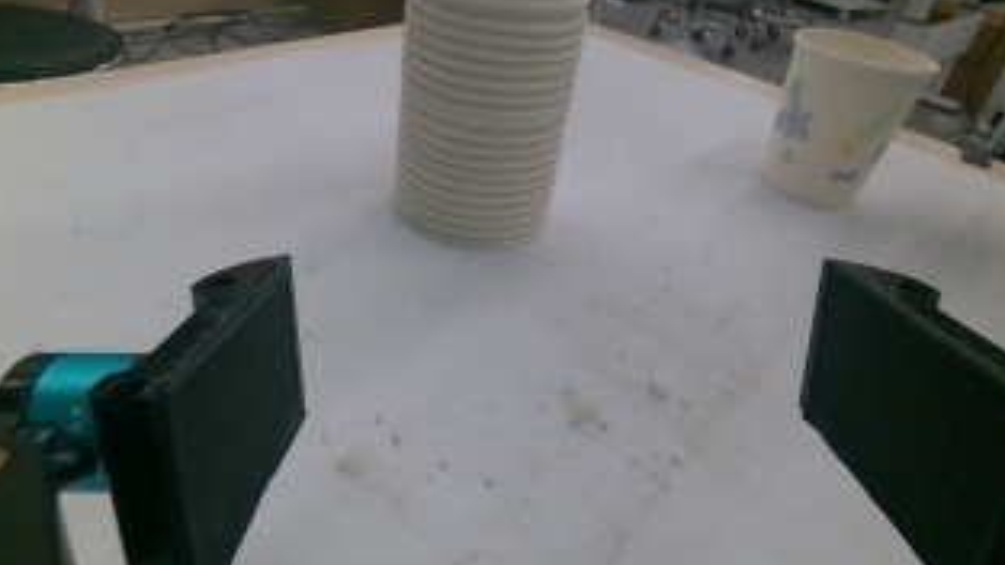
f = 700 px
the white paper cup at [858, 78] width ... 5.7 cm
